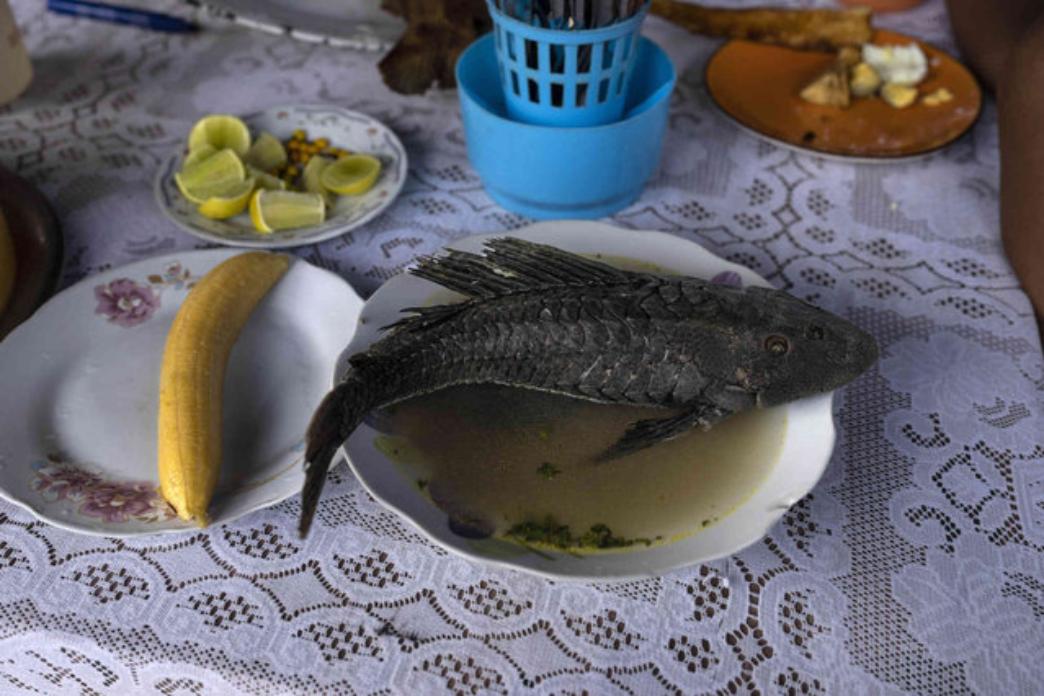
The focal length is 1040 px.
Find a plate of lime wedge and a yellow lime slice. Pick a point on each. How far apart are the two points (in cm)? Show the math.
Plate of lime wedge: pixel (281, 177), depth ≈ 65.1 cm
Yellow lime slice: pixel (286, 209), depth ≈ 60.7 cm
Difference in the image plane ≈ 2.9 cm
Depth difference = 65.1 − 60.7 = 4.4 cm
Distance = √(difference in the image plane² + depth difference²) = √(2.9² + 4.4²) = 5.3 cm
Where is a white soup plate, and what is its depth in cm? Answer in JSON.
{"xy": [605, 564], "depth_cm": 44.2}
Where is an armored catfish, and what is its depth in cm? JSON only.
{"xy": [593, 345], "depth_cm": 49.5}
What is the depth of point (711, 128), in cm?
70.3
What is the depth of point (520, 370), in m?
0.501
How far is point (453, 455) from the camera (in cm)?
48.9
